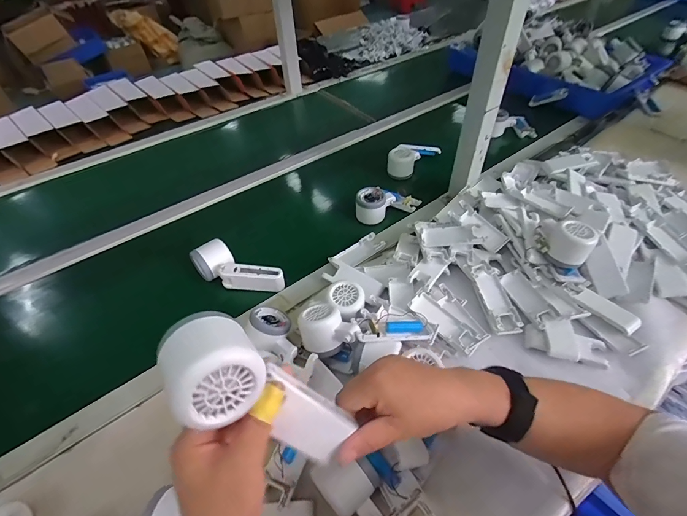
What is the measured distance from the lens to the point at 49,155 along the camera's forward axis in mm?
844

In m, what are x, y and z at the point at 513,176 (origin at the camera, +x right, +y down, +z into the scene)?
(0.332, -0.159, 0.678)

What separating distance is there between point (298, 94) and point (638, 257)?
921mm

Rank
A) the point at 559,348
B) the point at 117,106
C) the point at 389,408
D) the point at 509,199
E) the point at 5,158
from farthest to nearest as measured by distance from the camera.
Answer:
the point at 117,106, the point at 5,158, the point at 509,199, the point at 559,348, the point at 389,408

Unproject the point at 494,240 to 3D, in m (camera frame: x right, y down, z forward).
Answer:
(0.253, -0.029, 0.580)

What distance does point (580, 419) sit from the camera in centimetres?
31.7

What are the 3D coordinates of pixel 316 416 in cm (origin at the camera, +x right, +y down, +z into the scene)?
(-2.1, 12.3, 27.0)

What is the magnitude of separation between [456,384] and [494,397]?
35 millimetres

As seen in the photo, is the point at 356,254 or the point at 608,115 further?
the point at 608,115

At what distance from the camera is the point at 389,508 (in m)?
0.360

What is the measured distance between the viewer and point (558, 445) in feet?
1.051

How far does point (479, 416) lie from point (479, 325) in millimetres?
215

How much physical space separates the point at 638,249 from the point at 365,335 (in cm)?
46.7

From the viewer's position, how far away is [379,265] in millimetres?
573

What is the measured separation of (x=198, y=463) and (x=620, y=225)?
0.671m

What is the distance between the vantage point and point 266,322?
470mm

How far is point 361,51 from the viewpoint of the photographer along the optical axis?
1220 mm

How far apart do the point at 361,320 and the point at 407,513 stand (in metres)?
0.213

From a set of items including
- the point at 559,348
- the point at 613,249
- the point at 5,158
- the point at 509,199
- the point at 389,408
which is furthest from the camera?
the point at 5,158

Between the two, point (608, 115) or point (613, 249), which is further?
point (608, 115)

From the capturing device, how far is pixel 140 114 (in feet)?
3.121

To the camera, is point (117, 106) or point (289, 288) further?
point (117, 106)

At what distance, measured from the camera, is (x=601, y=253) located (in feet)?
1.742
